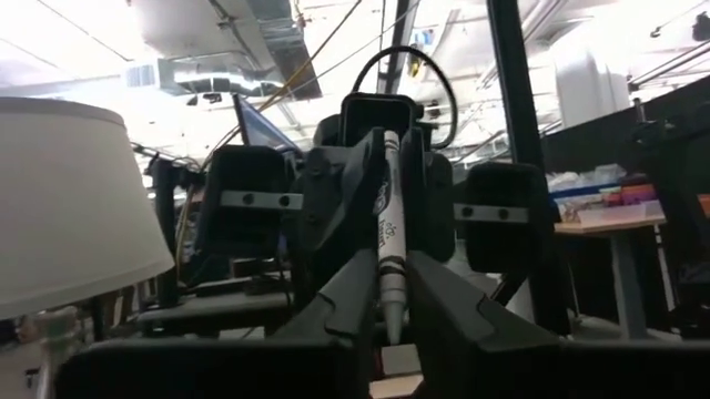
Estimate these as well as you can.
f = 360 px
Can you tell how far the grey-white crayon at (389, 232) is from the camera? 114mm
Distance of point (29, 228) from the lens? 336mm
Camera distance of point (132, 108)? 3588mm
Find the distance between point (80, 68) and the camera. 3178mm
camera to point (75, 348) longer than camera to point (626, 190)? nope
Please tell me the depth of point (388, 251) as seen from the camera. 108mm
